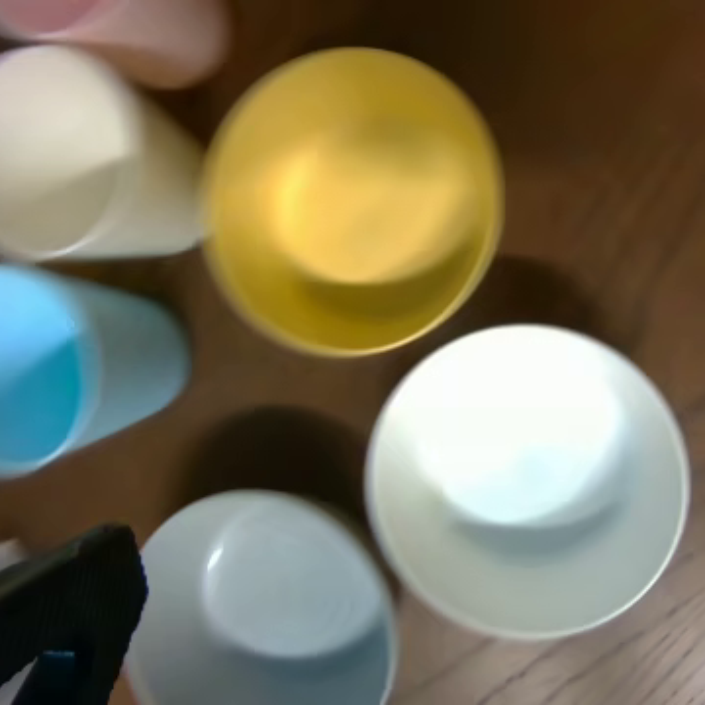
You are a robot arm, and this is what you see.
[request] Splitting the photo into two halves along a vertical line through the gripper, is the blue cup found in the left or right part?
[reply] left
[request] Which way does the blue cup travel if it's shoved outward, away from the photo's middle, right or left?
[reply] left
